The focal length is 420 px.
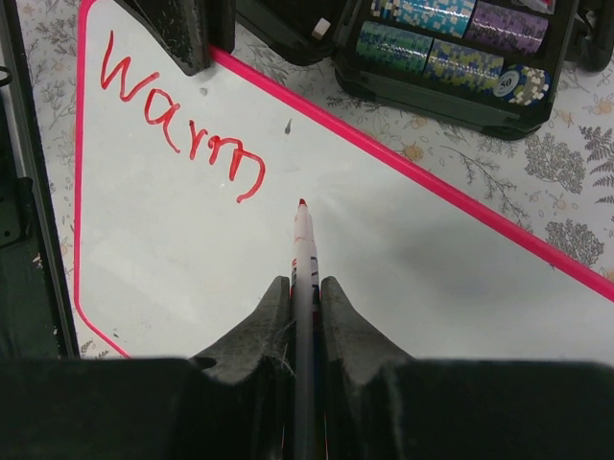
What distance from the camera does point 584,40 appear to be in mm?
410

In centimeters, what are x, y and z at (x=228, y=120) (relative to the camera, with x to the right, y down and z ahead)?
(-4.1, -5.8, 21.9)

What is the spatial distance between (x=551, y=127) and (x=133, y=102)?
1.332 feet

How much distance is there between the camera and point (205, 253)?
0.266 meters

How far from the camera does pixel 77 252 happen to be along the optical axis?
33.4 centimetres

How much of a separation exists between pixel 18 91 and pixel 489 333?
554mm

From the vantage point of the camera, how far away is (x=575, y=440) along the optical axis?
0.028m

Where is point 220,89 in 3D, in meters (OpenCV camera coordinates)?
(-0.045, -0.072, 0.213)

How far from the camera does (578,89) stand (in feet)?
1.446

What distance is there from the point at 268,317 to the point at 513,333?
13.4 cm

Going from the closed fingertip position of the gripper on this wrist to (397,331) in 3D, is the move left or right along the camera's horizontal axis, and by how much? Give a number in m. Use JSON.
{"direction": "right", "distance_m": 0.047}

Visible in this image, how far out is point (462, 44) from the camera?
0.395m

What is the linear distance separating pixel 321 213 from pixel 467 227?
0.071 meters

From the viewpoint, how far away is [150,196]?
0.269 metres

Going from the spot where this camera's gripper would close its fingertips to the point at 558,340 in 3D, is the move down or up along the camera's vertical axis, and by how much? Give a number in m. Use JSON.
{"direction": "down", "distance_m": 0.028}

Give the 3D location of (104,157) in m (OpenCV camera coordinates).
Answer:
(-0.134, -0.048, 0.273)

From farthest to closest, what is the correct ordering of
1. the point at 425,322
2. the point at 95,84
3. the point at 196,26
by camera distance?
1. the point at 95,84
2. the point at 425,322
3. the point at 196,26

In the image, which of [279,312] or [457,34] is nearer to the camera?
[279,312]

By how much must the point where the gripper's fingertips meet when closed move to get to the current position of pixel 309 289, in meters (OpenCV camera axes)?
(0.001, -0.002, -0.025)

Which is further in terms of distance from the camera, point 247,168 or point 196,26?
point 247,168

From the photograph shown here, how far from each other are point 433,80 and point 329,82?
0.382ft

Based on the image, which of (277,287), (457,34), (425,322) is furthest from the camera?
(457,34)

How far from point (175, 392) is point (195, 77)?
0.213 metres

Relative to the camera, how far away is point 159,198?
0.266 meters

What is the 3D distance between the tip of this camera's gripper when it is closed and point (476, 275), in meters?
0.083

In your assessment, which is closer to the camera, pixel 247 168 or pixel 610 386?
pixel 610 386

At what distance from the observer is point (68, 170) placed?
1.492ft
